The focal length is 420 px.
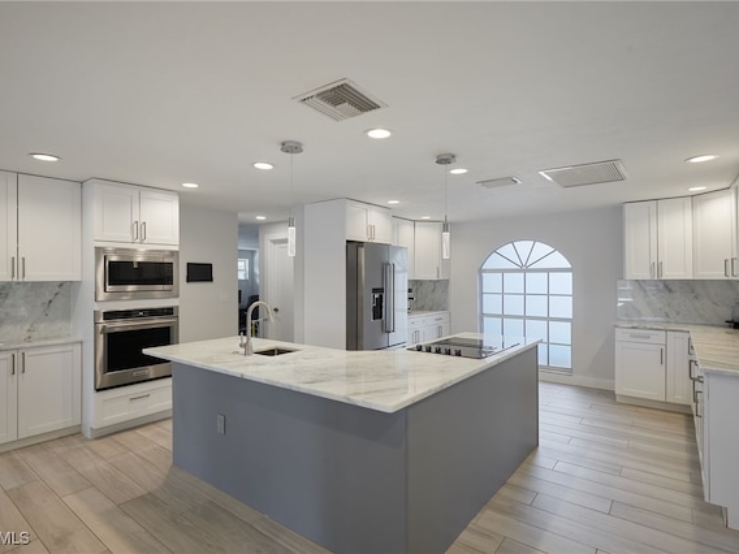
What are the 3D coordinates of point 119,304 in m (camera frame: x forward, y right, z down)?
(3.75, -2.30, 0.26)

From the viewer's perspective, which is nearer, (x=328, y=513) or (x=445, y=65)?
(x=445, y=65)

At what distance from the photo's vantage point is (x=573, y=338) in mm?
5721

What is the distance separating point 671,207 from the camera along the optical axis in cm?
463

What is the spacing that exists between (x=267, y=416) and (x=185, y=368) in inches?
36.6

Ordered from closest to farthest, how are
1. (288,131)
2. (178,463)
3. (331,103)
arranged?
(331,103), (288,131), (178,463)

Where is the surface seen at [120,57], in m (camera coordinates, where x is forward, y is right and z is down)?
(1.62, -0.99, -0.87)

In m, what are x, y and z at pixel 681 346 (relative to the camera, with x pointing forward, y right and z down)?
(4.35, 3.17, 0.71)

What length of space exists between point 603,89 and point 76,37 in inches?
86.6

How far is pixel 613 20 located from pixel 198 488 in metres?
3.30

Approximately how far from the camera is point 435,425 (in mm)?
2137

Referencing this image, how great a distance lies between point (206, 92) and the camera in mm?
1938

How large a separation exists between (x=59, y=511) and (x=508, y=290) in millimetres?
5764

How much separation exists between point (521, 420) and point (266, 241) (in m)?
4.72

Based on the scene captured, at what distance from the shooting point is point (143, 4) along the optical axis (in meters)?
1.31

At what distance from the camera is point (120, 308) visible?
3.75 meters

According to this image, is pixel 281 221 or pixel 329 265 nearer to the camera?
pixel 329 265

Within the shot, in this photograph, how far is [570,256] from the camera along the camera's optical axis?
18.8 ft

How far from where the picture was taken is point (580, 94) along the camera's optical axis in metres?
2.02

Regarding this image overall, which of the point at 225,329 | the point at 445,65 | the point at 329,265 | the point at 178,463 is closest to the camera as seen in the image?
the point at 445,65

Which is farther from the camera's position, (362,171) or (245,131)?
(362,171)

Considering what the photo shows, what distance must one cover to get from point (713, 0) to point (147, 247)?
4.18 meters

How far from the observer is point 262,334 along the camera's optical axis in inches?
260
